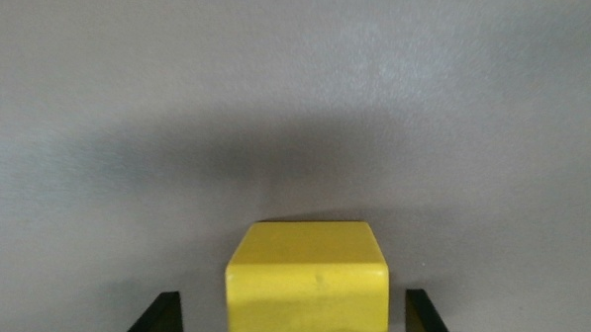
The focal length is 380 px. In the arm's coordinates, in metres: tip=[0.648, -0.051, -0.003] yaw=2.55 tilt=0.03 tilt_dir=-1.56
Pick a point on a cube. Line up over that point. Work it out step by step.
Cube: pixel (306, 311)
Going straight down, the gripper lands at: (294, 297)
Gap right in the picture ≈ 0.007 m
Gap up in the picture ≈ 0.017 m (as if seen from straight overhead; perspective puts the point's pixel below the landing spot)
Picture right, in the arm's axes = (cos(yaw), sin(yaw)) = (cos(2.55), sin(2.55)) = (-0.830, 0.558)
Picture up, in the arm's axes = (-sin(yaw), cos(yaw)) = (-0.558, -0.830)
Move = gap right * picture right + gap up * picture up = 0.007 * (-0.830, 0.558) + 0.017 * (-0.558, -0.830) = (-0.015, -0.010) m
Target = tip + move = (0.648, -0.051) + (-0.015, -0.010) = (0.633, -0.061) m
Length of the move = sqrt((-0.015)^2 + (-0.010)^2) = 0.018 m
Lined up to begin with (within 0.02 m)? 0.018 < 0.02, so yes
